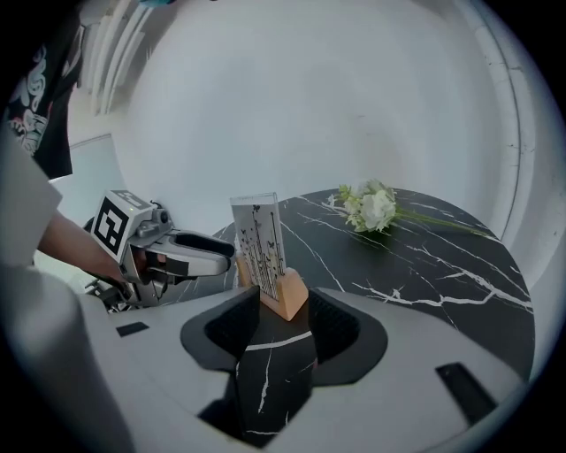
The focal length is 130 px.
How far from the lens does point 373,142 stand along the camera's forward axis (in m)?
0.425

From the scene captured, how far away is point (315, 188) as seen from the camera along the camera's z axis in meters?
0.616

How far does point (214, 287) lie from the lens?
0.728ft

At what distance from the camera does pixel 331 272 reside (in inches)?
7.45

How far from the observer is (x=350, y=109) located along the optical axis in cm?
39.9

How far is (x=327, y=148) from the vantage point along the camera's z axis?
513mm

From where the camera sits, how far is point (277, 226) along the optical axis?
0.435ft

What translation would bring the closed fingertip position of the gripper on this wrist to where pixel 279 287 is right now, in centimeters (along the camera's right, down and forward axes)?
(0.3, 1.5, 2.9)

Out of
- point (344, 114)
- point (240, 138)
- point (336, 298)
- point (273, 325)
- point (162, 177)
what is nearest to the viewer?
point (336, 298)

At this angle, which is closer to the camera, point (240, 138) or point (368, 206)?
point (368, 206)

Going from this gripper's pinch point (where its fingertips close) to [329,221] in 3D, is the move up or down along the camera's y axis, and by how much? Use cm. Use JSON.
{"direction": "up", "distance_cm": 5.9}

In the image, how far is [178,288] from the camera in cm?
23.7

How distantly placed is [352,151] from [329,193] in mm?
202

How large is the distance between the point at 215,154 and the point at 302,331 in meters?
0.936

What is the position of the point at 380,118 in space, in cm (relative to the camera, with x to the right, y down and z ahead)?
(38.0, -41.1, 36.7)

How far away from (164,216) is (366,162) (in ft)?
2.155

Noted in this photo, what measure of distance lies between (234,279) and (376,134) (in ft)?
2.200

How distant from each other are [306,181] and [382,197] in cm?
45.9

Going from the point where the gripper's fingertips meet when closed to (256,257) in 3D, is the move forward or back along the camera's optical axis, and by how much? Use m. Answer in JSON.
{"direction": "forward", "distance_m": 0.052}

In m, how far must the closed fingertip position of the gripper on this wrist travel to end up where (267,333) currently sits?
0.077

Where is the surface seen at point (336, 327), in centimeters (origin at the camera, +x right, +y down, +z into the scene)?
(3.4, 6.6, 6.9)

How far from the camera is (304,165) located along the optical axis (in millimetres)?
587

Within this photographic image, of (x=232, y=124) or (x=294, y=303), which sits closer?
(x=294, y=303)

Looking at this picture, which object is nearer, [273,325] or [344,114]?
[273,325]

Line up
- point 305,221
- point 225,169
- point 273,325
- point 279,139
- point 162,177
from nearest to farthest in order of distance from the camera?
point 273,325 < point 305,221 < point 279,139 < point 225,169 < point 162,177

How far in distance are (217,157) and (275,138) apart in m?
0.412

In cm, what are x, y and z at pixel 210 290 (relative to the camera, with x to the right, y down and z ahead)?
(-13.6, 12.5, 21.7)
